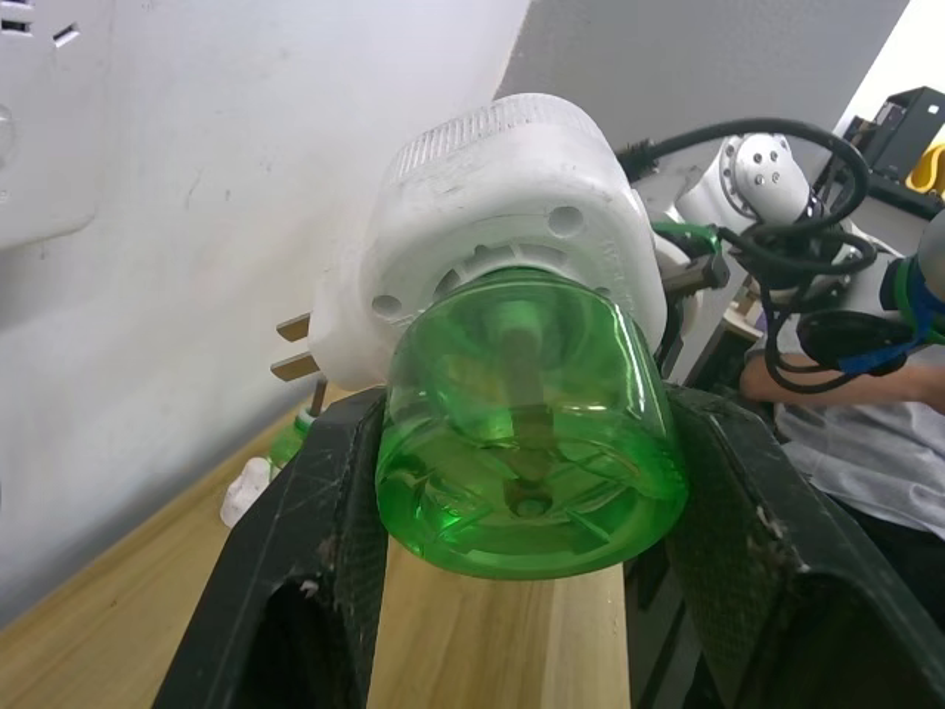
> width of the translucent green bottle located at (x=529, y=461)? Answer in meters. Just the number.
0.038
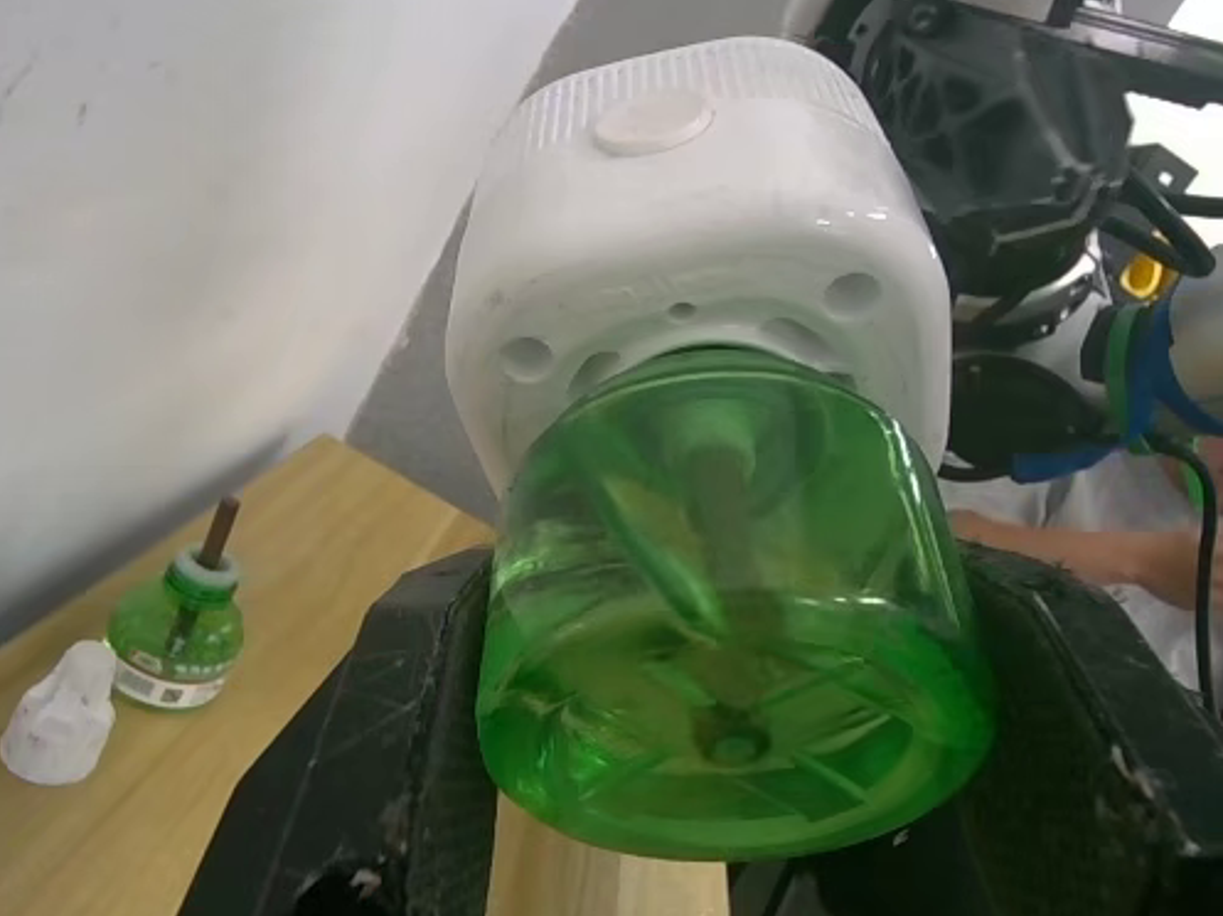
> width of the green bottle located at (x=739, y=666)? Answer in meters. Just the number.
0.038
